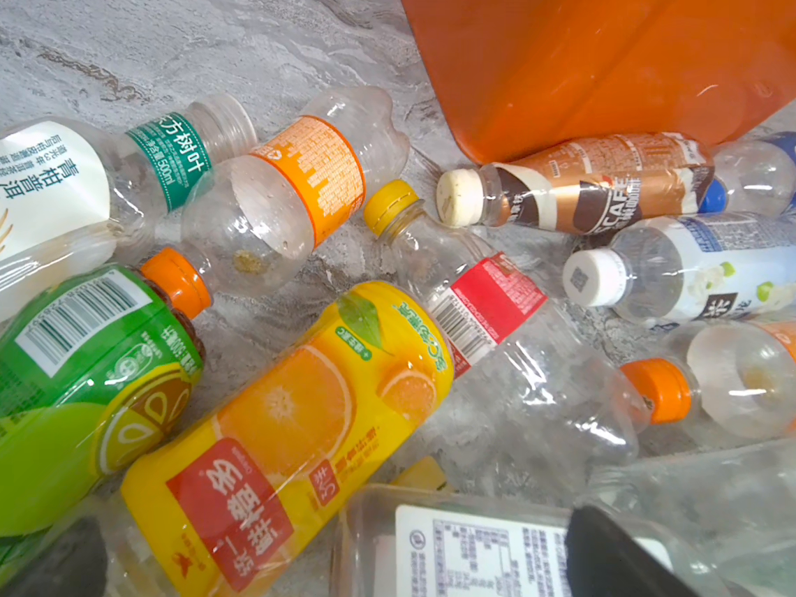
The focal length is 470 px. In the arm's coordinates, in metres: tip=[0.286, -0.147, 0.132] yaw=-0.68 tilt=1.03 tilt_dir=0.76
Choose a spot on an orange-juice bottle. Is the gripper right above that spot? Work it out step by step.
Orange-juice bottle: pixel (230, 499)
Going straight down, the gripper lands at: (283, 557)
Gap right in the picture ≈ -0.020 m
Gap up in the picture ≈ 0.015 m
Picture right, in the arm's axes = (cos(yaw), sin(yaw)) = (cos(-0.68), sin(-0.68)) = (0.778, -0.629)
Picture up, in the arm's axes = (-sin(yaw), cos(yaw)) = (0.629, 0.778)
Move = gap right × picture right + gap up × picture up = -0.020 × (0.778, -0.629) + 0.015 × (0.629, 0.778) = (-0.006, 0.024) m
Target = tip + move = (0.286, -0.147) + (-0.006, 0.024) = (0.280, -0.123) m
Distance to move = √((-0.006)² + 0.024²) = 0.025 m
Lined up (within 0.02 m)? 0.025 ≥ 0.02, so no
